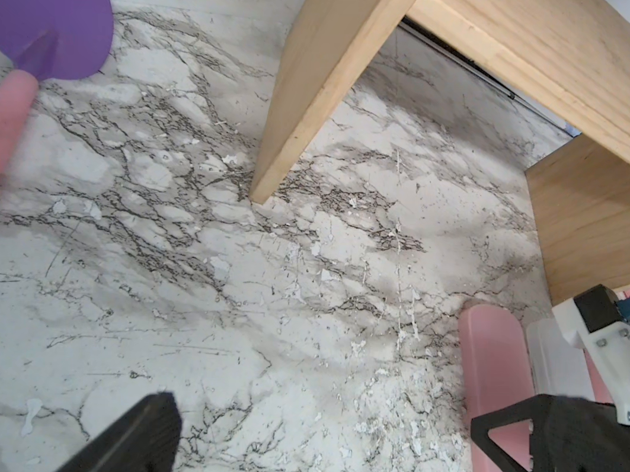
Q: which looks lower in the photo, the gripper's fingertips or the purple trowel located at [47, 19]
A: the gripper's fingertips
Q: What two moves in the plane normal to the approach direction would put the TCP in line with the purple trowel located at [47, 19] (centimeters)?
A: left: 23.0 cm / up: 6.1 cm
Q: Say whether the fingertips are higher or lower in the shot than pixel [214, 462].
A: higher
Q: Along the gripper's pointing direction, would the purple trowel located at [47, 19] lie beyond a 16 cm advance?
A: yes
